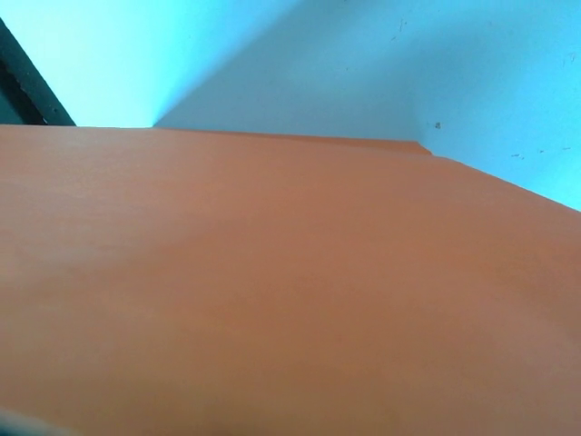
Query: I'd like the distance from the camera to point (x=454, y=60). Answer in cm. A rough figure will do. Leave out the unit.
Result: 23
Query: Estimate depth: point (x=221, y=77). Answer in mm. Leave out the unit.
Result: 263
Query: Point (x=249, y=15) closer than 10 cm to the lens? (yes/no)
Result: no
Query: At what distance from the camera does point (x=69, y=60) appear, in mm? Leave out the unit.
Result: 282
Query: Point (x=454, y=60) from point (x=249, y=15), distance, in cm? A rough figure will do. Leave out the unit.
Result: 14
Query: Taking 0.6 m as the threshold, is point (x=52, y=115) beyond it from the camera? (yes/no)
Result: no
